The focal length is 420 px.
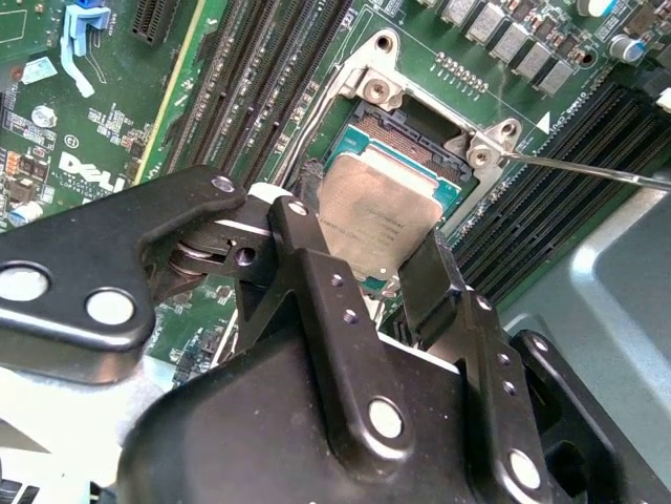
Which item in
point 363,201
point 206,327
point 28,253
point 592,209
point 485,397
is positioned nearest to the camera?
point 28,253

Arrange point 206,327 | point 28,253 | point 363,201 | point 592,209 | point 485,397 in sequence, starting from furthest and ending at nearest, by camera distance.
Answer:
point 206,327 → point 592,209 → point 363,201 → point 485,397 → point 28,253

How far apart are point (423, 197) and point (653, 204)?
102mm

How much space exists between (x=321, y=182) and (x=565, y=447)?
0.102m

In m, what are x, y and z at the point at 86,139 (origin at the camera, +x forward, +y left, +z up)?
(0.154, 0.093, 0.041)

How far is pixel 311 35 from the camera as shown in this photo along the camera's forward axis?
133mm

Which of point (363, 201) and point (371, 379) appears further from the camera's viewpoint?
point (363, 201)

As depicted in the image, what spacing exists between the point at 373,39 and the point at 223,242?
0.084 m

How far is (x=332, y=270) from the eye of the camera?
0.089 m

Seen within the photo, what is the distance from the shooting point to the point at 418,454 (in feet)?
0.220

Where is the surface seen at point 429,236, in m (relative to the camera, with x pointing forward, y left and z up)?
(0.147, -0.034, 0.005)

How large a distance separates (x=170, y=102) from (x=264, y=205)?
3.9 centimetres

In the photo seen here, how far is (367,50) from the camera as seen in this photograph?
0.136 metres

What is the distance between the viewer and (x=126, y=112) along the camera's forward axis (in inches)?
5.86

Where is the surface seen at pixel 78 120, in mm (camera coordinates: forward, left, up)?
(150, 94, 47)

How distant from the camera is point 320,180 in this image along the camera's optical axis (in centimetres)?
14.3

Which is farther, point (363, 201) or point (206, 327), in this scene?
point (206, 327)

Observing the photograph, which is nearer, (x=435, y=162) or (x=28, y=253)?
(x=28, y=253)

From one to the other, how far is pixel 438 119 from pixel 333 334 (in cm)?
10.6

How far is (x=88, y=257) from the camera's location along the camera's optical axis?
65 mm

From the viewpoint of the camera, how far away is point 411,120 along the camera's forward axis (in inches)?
5.86

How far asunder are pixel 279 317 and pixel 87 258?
0.041 metres

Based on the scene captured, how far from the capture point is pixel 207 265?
4.10 inches
